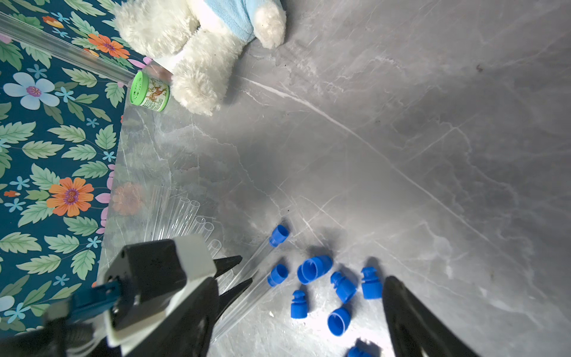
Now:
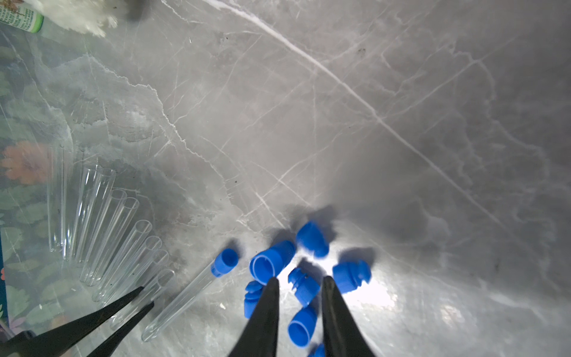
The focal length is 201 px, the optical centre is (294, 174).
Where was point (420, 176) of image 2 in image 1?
[425, 205]
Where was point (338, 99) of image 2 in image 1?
[363, 153]
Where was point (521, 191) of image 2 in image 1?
[501, 216]
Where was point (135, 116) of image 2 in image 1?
[219, 164]
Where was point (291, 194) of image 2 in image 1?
[330, 219]
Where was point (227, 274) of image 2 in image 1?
[278, 285]
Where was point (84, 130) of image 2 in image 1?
[181, 174]
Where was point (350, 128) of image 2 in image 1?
[372, 172]
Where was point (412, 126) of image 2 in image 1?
[416, 170]
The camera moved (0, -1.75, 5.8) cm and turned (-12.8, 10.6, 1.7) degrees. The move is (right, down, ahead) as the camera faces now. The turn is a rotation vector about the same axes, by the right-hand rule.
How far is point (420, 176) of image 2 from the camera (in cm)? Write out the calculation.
In image 1: (425, 205)
Lens distortion: small
Corrected for the turn = (425, 205) rotated by (12.8, -10.6, -1.7) degrees = (377, 156)
Disparity in x = 377 - 420 = -43 px
Pixels from centre = 377 - 294 = 83 px
Depth = (focal length * move right - pixels from centre * move ahead) / disparity = (201 * 0 - 83 * 5.8) / (-43) = (0 - 481.4) / (-43) = -481.4 / (-43) = 11.2 cm
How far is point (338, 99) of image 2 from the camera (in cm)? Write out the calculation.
In image 1: (363, 153)
Lens distortion: small
Corrected for the turn = (363, 153) rotated by (12.8, -10.6, -1.7) degrees = (324, 106)
Disparity in x = 324 - 338 = -14 px
Pixels from centre = 324 - 294 = 30 px
Depth = (focal length * move right - pixels from centre * move ahead) / disparity = (201 * 0 - 30 * 5.8) / (-14) = (0 - 174) / (-14) = -174 / (-14) = 12.4 cm
